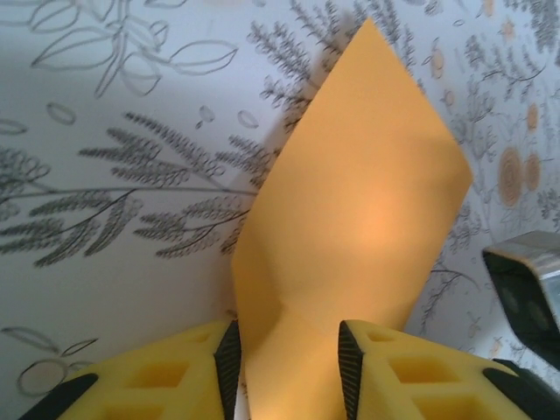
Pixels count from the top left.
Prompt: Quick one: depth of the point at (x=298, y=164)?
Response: 4.5 inches

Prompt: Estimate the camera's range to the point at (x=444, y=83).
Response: 6.6 inches

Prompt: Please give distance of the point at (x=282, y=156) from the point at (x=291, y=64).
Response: 1.2 inches

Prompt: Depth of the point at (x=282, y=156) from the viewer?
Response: 4.3 inches

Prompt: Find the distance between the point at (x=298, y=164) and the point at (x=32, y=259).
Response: 3.0 inches

